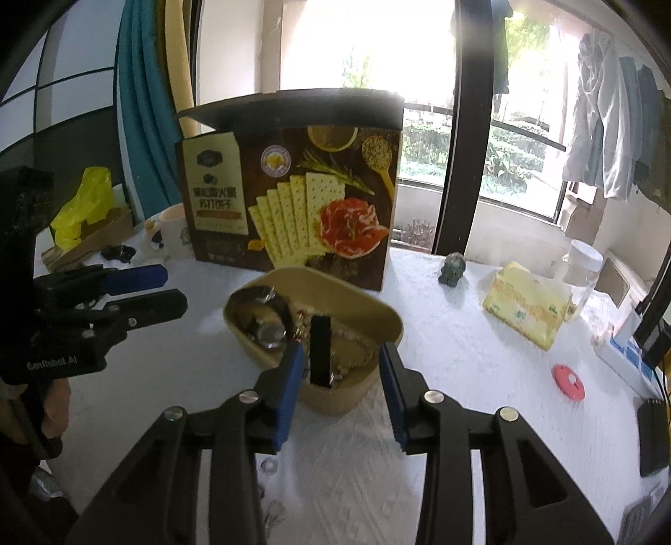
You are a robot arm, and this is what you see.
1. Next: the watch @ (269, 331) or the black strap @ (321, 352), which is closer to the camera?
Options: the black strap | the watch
the black strap
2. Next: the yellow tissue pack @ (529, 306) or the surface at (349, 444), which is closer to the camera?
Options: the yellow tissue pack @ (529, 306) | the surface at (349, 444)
the surface at (349, 444)
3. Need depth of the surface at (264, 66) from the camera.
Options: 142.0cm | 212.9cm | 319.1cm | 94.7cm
142.0cm
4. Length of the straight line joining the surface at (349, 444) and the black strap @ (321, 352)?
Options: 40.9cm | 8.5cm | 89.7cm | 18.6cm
8.5cm
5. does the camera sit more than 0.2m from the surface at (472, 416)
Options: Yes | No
No
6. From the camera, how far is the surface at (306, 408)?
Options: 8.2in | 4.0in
8.2in
